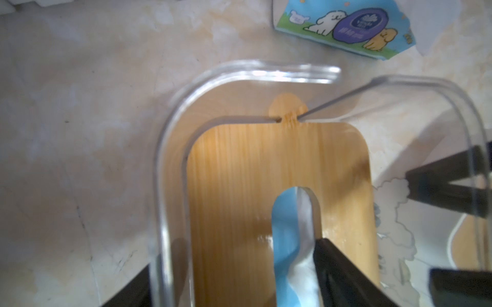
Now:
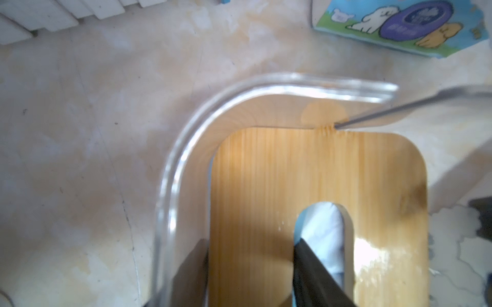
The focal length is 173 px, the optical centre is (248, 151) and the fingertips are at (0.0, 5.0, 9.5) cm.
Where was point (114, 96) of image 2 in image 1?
[63, 92]
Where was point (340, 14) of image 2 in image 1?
[297, 16]
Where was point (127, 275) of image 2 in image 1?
[85, 288]
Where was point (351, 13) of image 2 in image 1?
[306, 16]
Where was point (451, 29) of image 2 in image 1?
[389, 34]
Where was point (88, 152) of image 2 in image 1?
[31, 154]
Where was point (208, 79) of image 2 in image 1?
[172, 75]
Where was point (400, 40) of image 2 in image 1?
[350, 42]
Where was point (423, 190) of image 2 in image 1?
[367, 168]
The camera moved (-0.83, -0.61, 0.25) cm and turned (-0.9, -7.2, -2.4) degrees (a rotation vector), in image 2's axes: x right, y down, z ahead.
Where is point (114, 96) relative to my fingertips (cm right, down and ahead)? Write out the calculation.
In image 1: (63, 92)
Lens distortion: small
With the camera's turn undone = (63, 92) rotated by (0.9, 7.2, 2.4) degrees = (106, 89)
Disparity in x = 106 − 114 = -8 px, too small to triangulate
Depth ≈ 12.8 cm
Right of the camera ≈ -10.0 cm
Down from the camera ≈ -3.8 cm
From the fingertips = (right, down, depth) − fingertips = (-10.0, -3.8, 12.8) − (0.0, 5.0, 9.5) = (-10.0, -8.8, 3.3) cm
Would the fingertips close on that exact spot? no
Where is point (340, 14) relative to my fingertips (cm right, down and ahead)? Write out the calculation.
In image 1: (297, 16)
Lens distortion: small
With the camera's turn undone = (297, 16) rotated by (0.9, 7.2, 2.4) degrees = (328, 8)
Disparity in x = 328 − 340 = -12 px
Pixels from centre = 328 − 248 = 80 px
Depth = (focal length × move right − pixels from centre × move ahead) / disparity = (173 × (-0.83) − 80 × 0.25) / (-12) = (-143.59 − 20) / (-12) = -163.59 / (-12) = 13.6 cm
Right of the camera ≈ 7.2 cm
Down from the camera ≈ -10.1 cm
From the fingertips = (right, down, depth) − fingertips = (7.2, -10.1, 13.6) − (0.0, 5.0, 9.5) = (7.2, -15.1, 4.1) cm
Would the fingertips close on that exact spot? no
